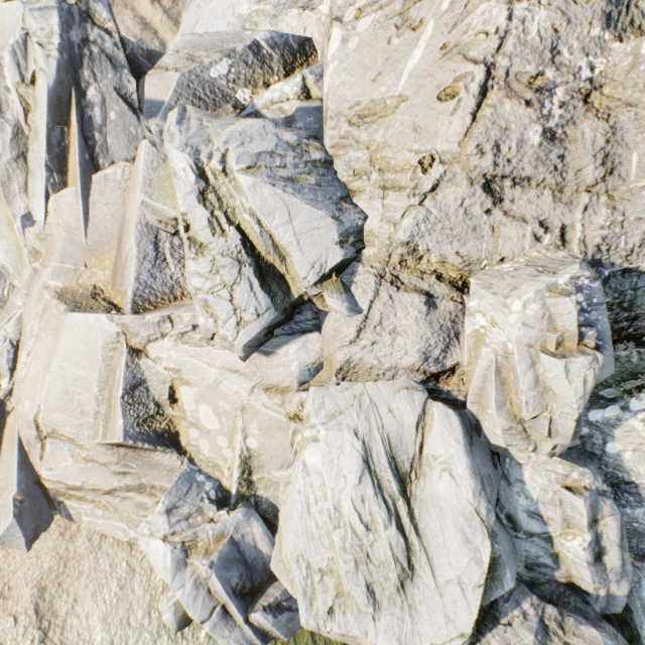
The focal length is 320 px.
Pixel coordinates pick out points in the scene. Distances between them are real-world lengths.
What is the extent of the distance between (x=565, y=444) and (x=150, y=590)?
12.1 metres

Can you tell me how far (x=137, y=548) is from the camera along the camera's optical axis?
1031cm

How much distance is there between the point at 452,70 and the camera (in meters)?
6.99

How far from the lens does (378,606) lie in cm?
713

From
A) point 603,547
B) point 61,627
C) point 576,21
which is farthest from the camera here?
point 61,627

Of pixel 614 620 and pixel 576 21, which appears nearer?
pixel 576 21

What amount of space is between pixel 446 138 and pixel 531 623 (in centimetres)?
1034

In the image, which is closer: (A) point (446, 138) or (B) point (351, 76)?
(A) point (446, 138)

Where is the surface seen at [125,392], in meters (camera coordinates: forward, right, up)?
(9.62, -5.88, -2.09)

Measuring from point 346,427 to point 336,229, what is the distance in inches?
187

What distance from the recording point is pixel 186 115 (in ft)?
29.3

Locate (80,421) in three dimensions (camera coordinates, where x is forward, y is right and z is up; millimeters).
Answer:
(10156, -7633, -3126)

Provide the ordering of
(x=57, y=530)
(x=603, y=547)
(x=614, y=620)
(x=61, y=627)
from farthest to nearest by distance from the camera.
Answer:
(x=57, y=530) → (x=61, y=627) → (x=614, y=620) → (x=603, y=547)

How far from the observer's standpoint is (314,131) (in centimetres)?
862

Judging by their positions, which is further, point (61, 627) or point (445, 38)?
point (61, 627)

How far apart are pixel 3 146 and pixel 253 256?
32.5 feet

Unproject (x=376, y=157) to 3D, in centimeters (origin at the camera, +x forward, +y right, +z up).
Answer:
(773, 129, 395)

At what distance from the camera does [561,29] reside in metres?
6.48

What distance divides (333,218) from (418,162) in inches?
89.3

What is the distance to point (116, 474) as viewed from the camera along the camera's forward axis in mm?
10156

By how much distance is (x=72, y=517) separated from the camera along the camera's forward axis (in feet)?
35.2

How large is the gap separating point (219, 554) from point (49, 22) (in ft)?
51.0

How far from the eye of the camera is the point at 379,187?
25.2 feet
